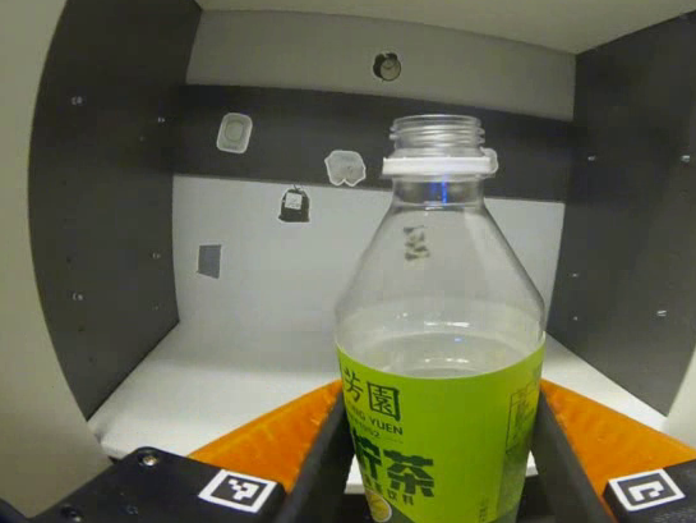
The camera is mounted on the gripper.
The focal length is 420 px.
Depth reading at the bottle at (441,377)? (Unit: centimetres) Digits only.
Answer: 9.1
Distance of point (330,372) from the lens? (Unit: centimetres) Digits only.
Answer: 41.6
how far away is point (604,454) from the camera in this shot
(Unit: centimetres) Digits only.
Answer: 8.2
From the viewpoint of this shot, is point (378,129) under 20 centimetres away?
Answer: No
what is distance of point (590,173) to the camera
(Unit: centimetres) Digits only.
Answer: 40.1
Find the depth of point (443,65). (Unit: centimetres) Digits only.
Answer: 41.5
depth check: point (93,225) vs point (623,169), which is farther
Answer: point (623,169)
